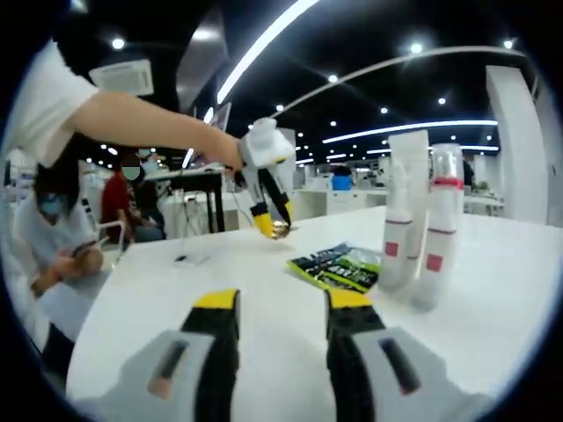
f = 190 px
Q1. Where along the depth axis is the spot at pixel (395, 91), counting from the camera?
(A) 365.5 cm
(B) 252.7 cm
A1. B

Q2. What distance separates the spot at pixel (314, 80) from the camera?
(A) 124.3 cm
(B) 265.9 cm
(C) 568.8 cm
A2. B

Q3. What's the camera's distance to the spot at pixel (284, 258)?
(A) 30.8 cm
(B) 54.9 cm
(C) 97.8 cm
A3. A

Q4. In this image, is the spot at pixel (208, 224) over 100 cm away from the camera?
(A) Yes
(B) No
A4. A

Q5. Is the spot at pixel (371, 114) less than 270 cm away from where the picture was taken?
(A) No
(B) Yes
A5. A

